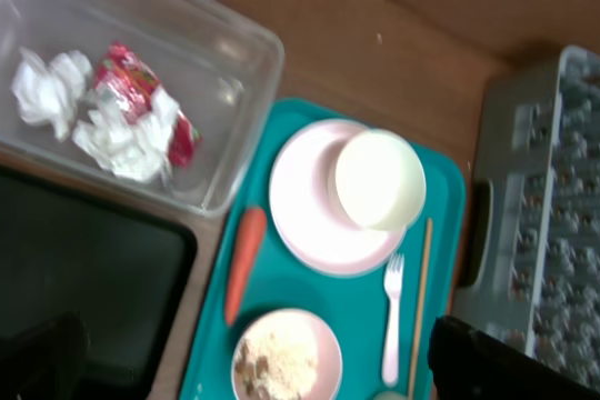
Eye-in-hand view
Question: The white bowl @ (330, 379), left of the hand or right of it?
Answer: Right.

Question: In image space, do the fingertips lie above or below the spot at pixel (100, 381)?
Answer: Above.

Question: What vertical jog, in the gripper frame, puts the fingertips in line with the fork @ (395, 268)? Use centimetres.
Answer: Down by 20.7cm.

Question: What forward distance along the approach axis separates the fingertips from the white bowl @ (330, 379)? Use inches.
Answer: 7.7in.

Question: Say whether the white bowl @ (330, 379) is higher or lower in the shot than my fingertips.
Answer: Lower.

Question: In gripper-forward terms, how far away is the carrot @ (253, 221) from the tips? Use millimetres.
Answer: 277mm.

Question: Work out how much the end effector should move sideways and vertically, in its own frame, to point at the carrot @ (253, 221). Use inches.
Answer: Left by 0.2in; down by 4.8in.

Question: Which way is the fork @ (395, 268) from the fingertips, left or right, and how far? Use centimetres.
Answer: Right by 17.4cm.

